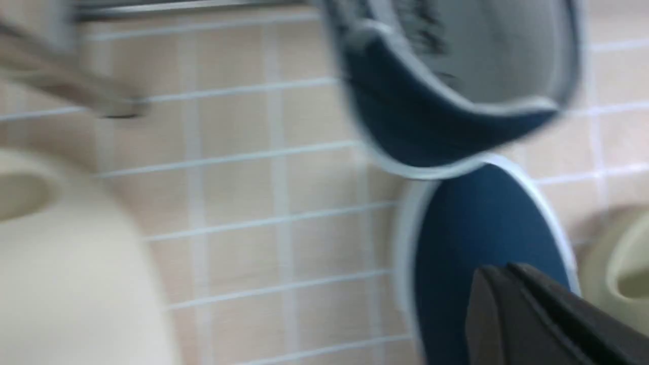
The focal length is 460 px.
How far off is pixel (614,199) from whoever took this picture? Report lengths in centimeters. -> approx. 28.1 cm
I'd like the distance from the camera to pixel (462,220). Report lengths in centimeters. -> approx. 23.6 cm
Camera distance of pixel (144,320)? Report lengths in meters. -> approx. 0.232 m
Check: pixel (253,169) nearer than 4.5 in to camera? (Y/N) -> N
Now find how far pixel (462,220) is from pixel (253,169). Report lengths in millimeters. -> approx. 120 mm
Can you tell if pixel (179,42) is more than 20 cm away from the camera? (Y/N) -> Y
